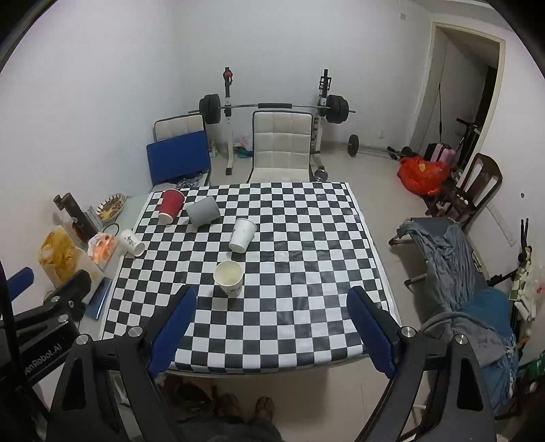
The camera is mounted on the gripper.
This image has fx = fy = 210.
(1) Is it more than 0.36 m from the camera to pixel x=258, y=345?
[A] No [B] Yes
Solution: [B]
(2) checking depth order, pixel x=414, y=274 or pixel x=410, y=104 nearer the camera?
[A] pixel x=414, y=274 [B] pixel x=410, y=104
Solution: [A]
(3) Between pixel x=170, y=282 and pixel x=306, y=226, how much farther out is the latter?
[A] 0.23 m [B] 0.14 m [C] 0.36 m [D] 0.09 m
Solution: [B]
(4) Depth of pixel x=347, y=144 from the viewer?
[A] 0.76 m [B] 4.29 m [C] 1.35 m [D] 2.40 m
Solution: [D]
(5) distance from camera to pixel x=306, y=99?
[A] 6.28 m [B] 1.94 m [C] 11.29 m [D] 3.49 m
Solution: [B]
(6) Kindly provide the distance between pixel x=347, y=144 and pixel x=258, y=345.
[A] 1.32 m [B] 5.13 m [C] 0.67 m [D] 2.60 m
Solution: [D]
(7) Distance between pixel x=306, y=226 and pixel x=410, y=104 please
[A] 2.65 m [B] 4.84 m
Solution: [A]
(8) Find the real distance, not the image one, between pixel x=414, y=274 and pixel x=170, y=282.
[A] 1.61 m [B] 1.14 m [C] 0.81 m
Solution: [A]
